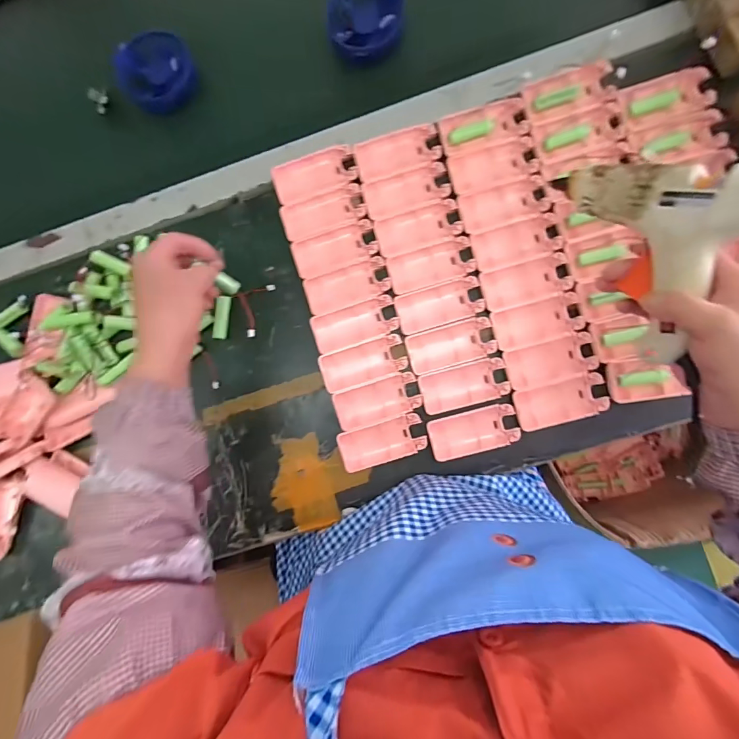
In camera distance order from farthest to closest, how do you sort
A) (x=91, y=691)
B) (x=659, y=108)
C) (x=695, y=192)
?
(x=659, y=108) → (x=695, y=192) → (x=91, y=691)

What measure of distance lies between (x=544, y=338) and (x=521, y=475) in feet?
0.578

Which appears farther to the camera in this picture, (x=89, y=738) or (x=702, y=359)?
(x=702, y=359)

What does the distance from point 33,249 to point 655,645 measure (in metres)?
0.701

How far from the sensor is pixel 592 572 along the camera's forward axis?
9.07 inches

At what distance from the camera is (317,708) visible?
18.7 cm

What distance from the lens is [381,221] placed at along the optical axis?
1.490 feet

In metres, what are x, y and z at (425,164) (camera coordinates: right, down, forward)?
(0.063, -0.232, 0.456)

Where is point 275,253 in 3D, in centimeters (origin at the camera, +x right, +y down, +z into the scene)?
(-11.2, -13.8, 48.0)

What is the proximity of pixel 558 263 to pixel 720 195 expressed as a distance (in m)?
0.174

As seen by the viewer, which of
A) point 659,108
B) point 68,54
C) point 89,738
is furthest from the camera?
point 68,54

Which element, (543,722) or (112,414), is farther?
(112,414)

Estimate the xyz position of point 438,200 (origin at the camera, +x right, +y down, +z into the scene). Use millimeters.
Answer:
(77, -189, 449)

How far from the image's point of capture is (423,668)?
20.9 centimetres

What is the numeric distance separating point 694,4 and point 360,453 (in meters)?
0.603

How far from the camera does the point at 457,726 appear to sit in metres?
0.171

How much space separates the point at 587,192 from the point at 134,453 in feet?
1.411

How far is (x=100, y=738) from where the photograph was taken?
0.203 m

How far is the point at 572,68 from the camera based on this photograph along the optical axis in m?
0.442

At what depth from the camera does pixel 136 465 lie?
31.8 centimetres

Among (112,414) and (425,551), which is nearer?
(425,551)

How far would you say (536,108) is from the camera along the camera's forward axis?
44.9 cm

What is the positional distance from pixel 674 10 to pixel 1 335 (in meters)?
0.881
